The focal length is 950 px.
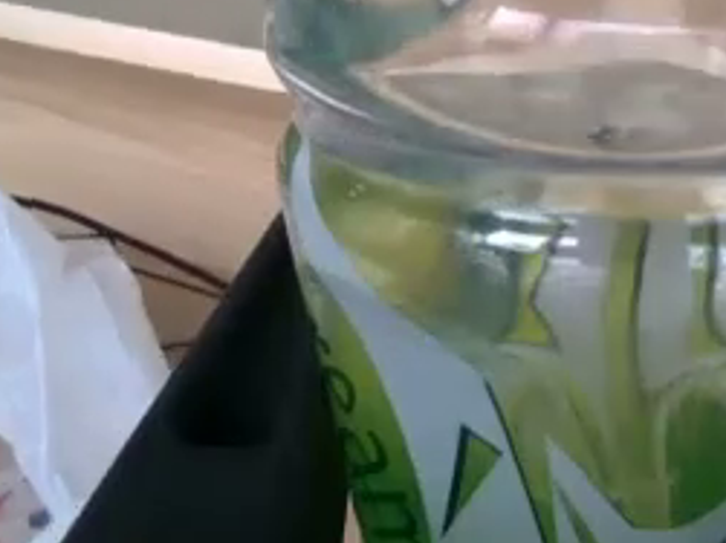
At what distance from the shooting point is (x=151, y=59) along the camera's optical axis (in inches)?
17.93

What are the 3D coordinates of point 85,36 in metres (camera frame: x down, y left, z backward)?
(-0.111, 0.127, -0.461)

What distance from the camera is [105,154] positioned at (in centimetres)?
61.8

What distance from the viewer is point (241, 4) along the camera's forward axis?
1.657 ft

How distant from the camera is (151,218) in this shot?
62.3cm

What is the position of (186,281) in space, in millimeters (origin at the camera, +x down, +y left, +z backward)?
(5, 101, -592)

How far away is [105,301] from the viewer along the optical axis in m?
0.394

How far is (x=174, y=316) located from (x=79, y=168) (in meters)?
0.130

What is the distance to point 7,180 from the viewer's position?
652 mm

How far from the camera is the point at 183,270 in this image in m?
0.598

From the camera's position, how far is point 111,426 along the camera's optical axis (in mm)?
371

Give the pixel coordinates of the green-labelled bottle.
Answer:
(626, 255)

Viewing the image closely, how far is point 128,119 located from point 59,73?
5.0 cm
